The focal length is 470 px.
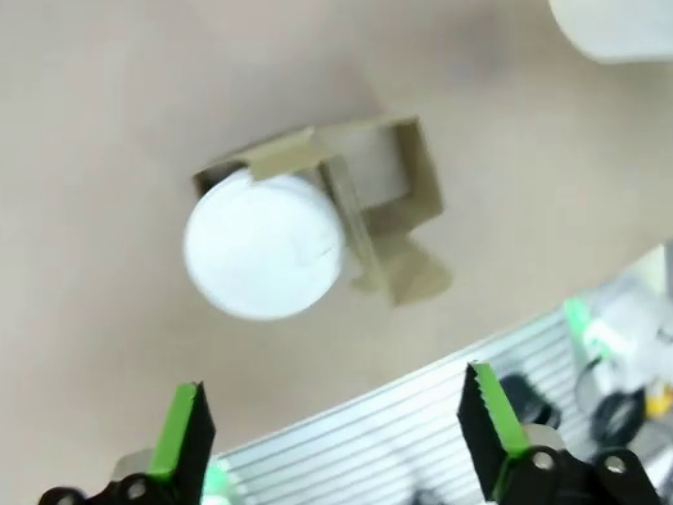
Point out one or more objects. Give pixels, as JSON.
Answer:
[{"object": "tall cup", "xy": [631, 3]}]

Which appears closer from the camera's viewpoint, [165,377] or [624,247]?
[165,377]

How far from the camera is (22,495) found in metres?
0.462

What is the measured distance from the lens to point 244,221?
0.255 metres

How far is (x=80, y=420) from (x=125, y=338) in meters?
0.129

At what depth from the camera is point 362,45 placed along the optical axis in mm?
407

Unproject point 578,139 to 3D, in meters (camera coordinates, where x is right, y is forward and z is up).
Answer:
(0.273, 0.467, 0.129)

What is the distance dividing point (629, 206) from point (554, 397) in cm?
38.3

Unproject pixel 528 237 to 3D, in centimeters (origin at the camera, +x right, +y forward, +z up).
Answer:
(21.2, 48.5, 1.8)

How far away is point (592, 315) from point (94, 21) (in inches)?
30.71

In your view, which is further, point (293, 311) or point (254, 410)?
point (254, 410)

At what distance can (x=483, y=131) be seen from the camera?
17.61 inches

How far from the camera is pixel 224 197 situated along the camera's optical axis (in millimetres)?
254

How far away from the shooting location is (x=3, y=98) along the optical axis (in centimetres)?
35.5

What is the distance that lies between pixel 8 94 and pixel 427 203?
42.5 centimetres

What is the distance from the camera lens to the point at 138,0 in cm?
35.9

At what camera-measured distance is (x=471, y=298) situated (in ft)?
1.615

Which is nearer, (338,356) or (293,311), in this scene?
(293,311)
